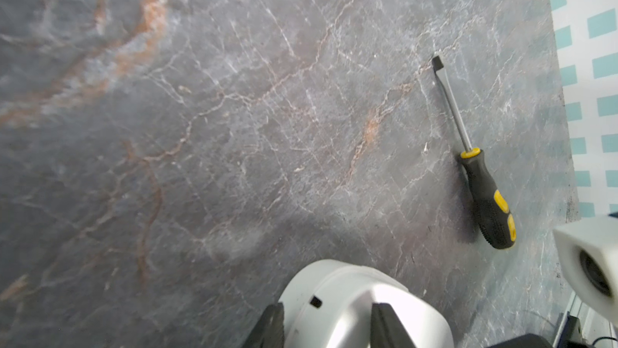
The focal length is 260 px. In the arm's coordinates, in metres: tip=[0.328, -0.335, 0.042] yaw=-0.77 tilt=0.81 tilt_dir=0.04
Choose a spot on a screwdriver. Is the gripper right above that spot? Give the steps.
Screwdriver: at (495, 220)
Spot straight below the gripper: (323, 321)
Error right in the image ≈ 0.171 m
Error up in the image ≈ 0.026 m
Image right, in the arm's axes = (cos(yaw), sin(yaw)) = (cos(-0.77), sin(-0.77)) = (0.718, -0.696)
Image up, in the arm's axes = (-sin(yaw), cos(yaw)) = (0.696, 0.718)
Move = error right × image right + error up × image up = 0.171 × (0.718, -0.696) + 0.026 × (0.696, 0.718) = (0.141, -0.100) m
New position = tip + move = (0.328, -0.335) + (0.141, -0.100) = (0.469, -0.435) m
Length of the move = √(0.141² + (-0.100)²) = 0.173 m
Lined up (within 0.02 m)? 0.173 ≥ 0.02, so no
